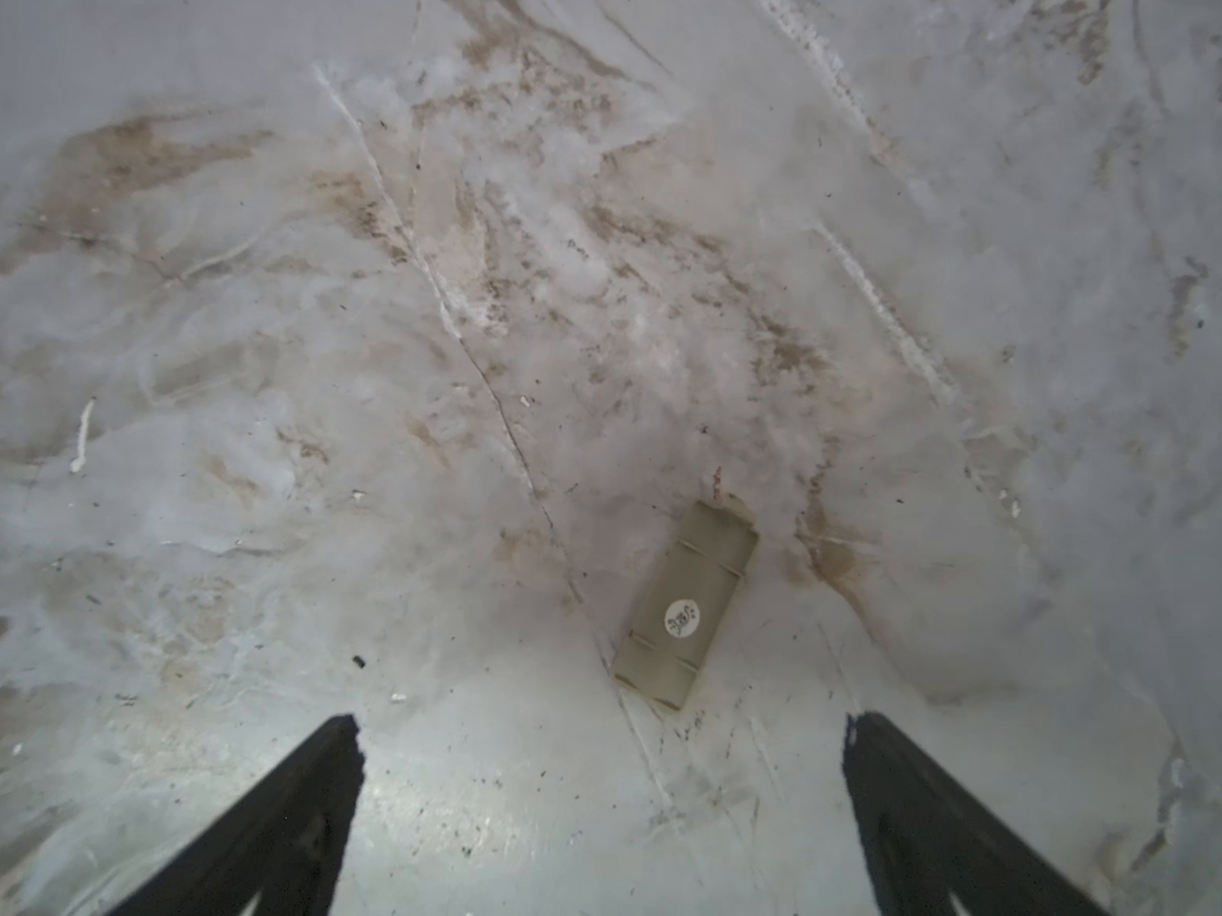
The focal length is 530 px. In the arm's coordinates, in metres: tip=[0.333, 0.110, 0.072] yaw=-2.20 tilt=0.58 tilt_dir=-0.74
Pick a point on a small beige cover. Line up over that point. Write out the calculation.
Small beige cover: at (687, 602)
Where the gripper would land: (584, 652)
Offset right in the image ≈ 0.030 m
Offset up in the image ≈ 0.013 m
Image right, in the arm's axes = (cos(yaw), sin(yaw)) = (cos(-2.20), sin(-2.20)) = (-0.589, -0.808)
Image up, in the arm's axes = (-sin(yaw), cos(yaw)) = (0.808, -0.589)
Move = offset right * image right + offset up * image up = 0.030 * (-0.589, -0.808) + 0.013 * (0.808, -0.589) = (-0.007, -0.032) m
Goal = tip + move = (0.333, 0.110) + (-0.007, -0.032) = (0.326, 0.078) m
Length of the move = sqrt((-0.007)^2 + (-0.032)^2) = 0.033 m
Lined up before moving (within 0.02 m)? 0.033 >= 0.02, so no
